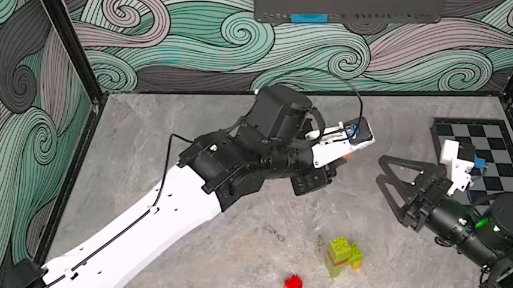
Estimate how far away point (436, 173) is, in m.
0.597
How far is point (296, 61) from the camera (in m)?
1.197
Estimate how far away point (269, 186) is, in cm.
104.4
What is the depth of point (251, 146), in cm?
53.3
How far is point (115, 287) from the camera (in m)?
0.443
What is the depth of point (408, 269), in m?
0.908
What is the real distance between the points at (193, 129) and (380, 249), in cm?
56.5
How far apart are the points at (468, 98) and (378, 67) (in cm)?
27.5
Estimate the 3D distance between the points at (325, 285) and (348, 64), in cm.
60.3
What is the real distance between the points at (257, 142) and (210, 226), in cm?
51.2
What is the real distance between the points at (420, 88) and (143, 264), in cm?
100.6
